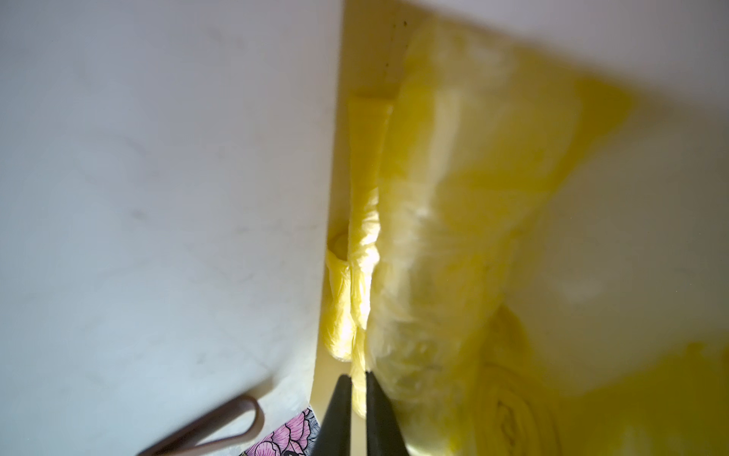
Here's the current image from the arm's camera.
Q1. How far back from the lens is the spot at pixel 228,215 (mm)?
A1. 43 millimeters or so.

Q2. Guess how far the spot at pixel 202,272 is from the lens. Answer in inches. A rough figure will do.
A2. 2 inches or so.

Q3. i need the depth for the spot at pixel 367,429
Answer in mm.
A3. Estimated at 71 millimeters.

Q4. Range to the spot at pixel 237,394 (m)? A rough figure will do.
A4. Approximately 0.09 meters.

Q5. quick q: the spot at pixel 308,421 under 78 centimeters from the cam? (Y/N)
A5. Y

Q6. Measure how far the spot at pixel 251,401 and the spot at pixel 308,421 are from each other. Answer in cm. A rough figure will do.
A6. They're about 56 centimeters apart.

